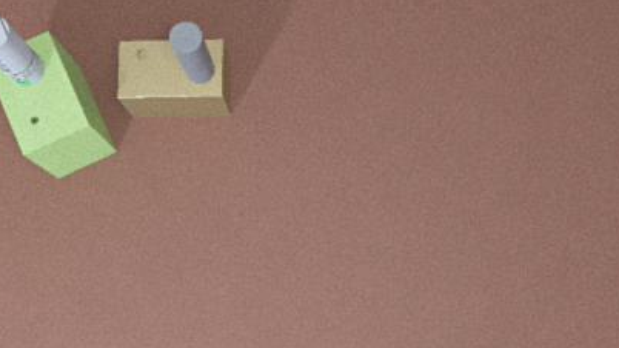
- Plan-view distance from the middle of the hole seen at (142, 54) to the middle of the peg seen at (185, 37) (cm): 4 cm
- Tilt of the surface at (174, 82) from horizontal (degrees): 0 deg
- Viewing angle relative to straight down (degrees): 12 deg
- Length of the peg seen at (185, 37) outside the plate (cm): 6 cm
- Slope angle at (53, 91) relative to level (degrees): 0 deg
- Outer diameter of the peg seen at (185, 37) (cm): 2 cm
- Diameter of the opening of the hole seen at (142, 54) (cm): 1 cm
